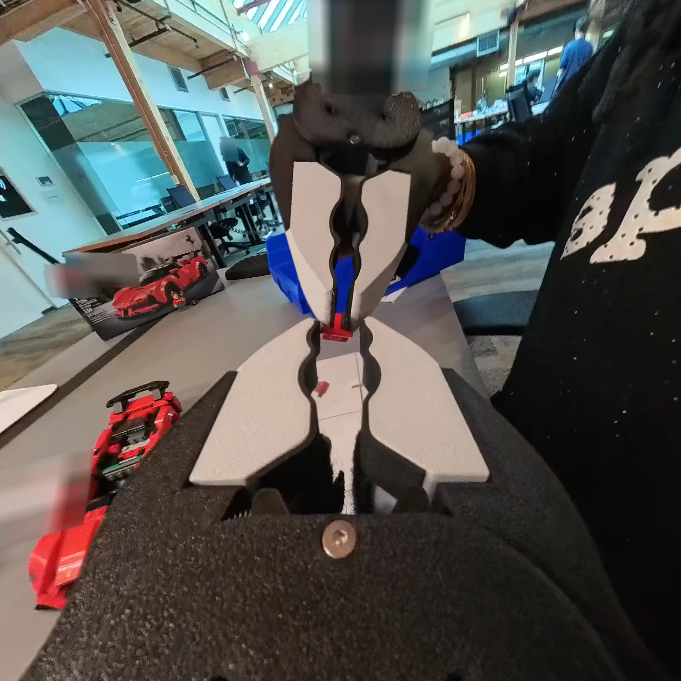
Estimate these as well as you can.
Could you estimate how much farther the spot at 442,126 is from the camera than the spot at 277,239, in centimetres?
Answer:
around 152.8 centimeters
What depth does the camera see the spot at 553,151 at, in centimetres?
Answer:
around 25.2 centimeters
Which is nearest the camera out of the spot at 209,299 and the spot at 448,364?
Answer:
the spot at 448,364
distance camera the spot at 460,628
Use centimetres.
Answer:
around 4.0 centimeters
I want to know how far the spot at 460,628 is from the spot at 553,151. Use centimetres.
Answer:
around 34.2 centimeters
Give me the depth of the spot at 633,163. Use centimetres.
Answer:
around 13.9 centimeters
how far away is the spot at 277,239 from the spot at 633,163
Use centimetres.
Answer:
around 46.7 centimeters
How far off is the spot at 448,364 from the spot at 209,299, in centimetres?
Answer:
around 53.9 centimeters
